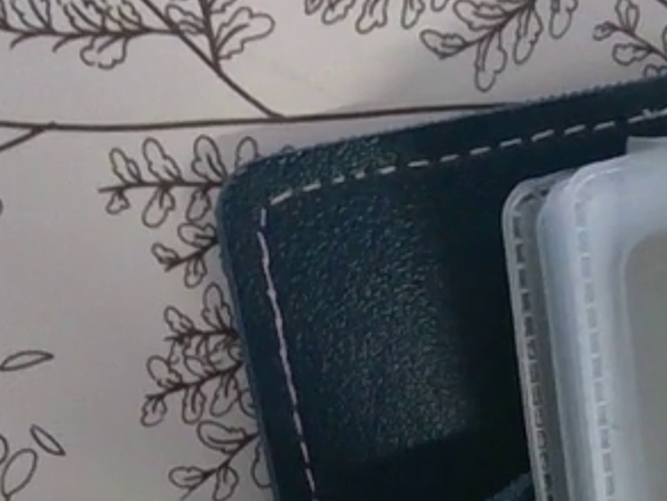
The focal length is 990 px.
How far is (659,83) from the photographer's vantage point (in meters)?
0.099

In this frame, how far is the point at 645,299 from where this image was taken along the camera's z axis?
0.095 meters

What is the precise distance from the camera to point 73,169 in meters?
0.088

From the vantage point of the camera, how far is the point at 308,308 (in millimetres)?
91

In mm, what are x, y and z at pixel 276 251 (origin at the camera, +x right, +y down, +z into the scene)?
(-5, 0, 90)

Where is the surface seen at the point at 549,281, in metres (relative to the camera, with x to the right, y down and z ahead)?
(0.020, 0.003, 0.092)

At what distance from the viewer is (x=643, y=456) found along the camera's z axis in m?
0.097

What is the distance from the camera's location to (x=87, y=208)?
0.291 feet

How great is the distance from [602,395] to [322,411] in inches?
1.03

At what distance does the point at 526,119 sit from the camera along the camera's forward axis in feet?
0.315

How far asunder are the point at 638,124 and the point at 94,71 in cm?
5.2

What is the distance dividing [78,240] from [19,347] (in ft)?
0.037

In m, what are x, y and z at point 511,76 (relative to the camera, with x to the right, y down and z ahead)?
(0.017, -0.016, 0.097)

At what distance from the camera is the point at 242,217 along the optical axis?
0.295ft

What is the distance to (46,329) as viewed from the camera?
0.089m

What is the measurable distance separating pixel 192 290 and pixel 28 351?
1.6 centimetres

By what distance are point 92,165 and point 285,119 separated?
18 millimetres
